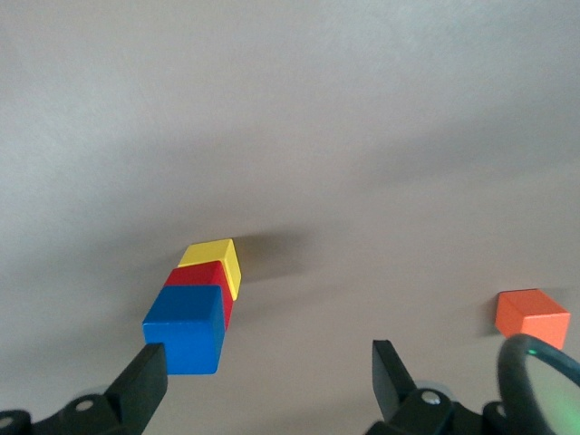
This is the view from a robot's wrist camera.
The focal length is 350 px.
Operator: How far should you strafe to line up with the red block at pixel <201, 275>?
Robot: left 7 cm
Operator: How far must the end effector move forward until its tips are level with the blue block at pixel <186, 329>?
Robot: 9 cm
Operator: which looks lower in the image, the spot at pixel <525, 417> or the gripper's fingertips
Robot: the spot at pixel <525, 417>
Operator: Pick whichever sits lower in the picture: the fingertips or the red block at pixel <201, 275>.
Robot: the fingertips
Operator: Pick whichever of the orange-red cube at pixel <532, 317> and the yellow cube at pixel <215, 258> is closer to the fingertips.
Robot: the yellow cube
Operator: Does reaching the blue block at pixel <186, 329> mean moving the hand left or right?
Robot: left
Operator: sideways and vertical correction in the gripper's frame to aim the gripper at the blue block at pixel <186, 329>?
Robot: left 6 cm, then down 3 cm
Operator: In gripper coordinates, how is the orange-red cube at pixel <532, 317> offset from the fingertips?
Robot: right 27 cm, then down 7 cm, then forward 20 cm
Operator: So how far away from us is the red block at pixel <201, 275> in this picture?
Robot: 32 cm
